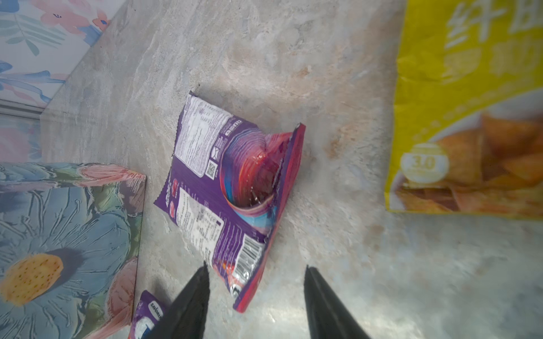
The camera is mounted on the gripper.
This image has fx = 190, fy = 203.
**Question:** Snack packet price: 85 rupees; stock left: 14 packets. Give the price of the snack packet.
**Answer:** 85 rupees

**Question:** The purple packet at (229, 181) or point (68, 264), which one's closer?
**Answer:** purple packet at (229, 181)

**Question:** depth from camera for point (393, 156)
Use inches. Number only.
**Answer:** 4.5

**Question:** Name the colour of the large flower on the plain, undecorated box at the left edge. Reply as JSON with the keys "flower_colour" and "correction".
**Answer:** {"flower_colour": "blue-grey", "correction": "The item at the left edge is not plain; it has a floral pattern."}

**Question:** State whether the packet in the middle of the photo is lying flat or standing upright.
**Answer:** Lying flat

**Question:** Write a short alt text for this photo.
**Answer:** Snack packets and floral-patterned items on a surface

